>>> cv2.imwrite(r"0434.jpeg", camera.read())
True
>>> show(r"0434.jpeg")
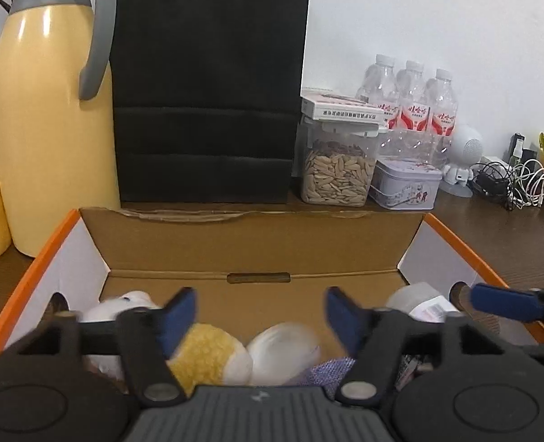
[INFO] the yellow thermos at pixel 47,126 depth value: 24.3 centimeters.
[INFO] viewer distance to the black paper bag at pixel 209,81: 39.0 centimeters.
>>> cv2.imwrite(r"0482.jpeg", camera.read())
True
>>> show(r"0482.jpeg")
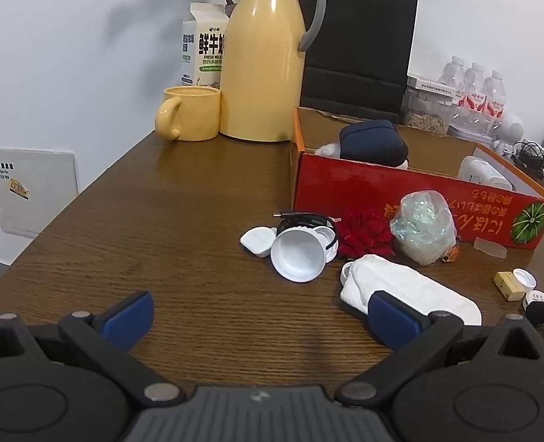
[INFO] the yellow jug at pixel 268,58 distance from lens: 47.8 centimeters.
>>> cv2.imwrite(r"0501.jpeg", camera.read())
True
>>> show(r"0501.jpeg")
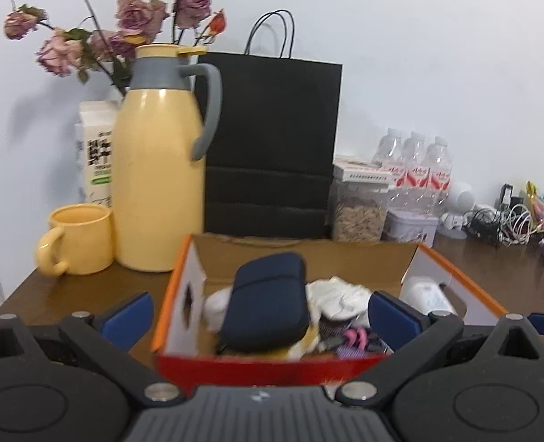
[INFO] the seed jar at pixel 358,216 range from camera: 61.1 centimeters.
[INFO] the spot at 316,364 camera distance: 21.7 centimeters.
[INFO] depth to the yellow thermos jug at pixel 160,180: 41.9 centimeters.
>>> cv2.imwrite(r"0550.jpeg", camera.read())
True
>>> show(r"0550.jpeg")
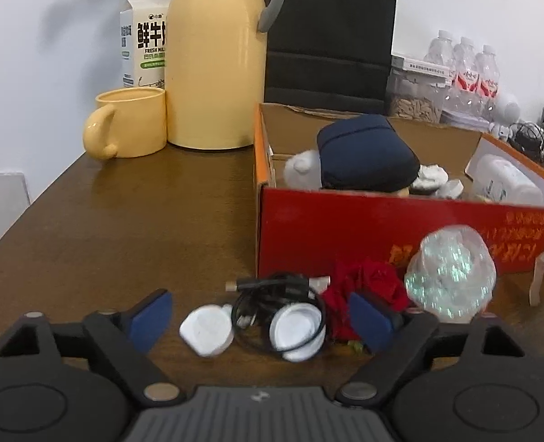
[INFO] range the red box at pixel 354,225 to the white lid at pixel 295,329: 7.3 centimeters.
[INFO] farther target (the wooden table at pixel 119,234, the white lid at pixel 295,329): The wooden table.
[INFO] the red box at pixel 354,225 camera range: 20.1 centimeters.
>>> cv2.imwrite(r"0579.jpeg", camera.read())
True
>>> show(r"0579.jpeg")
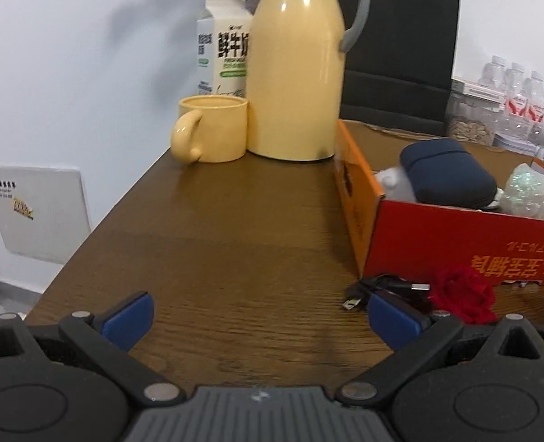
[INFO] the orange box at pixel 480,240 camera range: 21.7 centimeters.
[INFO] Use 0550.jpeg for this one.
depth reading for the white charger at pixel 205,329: 17.3 centimeters.
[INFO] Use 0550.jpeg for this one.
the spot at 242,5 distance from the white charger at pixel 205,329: 36.6 centimeters.
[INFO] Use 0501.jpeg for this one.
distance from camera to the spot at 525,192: 77.3 centimeters.
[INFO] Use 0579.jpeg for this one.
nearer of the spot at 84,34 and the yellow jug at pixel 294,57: The yellow jug at pixel 294,57.
